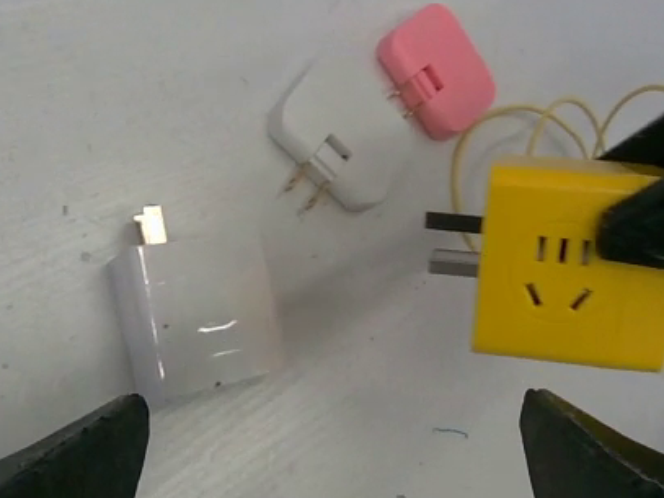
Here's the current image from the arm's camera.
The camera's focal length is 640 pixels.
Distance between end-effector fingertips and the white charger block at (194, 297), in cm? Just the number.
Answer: 10.3
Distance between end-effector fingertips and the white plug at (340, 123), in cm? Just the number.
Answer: 18.3
